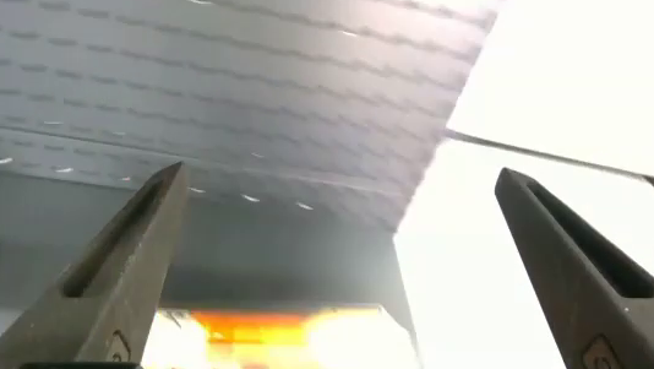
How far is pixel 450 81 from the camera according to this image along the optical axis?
0.31 meters

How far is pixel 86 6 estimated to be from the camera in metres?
0.26

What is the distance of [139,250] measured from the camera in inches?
3.41

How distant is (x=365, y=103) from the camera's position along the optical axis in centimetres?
32.1

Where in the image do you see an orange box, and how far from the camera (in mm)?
[282,345], 244 mm

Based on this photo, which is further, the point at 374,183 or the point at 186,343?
the point at 374,183

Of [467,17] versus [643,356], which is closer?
[643,356]

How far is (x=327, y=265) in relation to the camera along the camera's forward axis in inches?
14.14

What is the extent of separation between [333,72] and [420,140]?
3.93 inches

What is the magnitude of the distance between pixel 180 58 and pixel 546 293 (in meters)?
0.28

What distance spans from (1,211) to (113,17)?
0.20 m

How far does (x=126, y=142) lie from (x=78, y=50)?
0.268 feet

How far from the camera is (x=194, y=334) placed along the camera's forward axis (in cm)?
23.1

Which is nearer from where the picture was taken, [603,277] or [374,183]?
[603,277]

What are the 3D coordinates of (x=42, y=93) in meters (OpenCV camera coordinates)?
(-0.223, -0.071, 0.304)

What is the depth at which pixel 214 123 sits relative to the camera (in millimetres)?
327

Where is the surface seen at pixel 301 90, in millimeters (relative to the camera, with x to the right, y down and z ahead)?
(-20, -73, 311)

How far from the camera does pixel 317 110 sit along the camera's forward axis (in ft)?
1.06
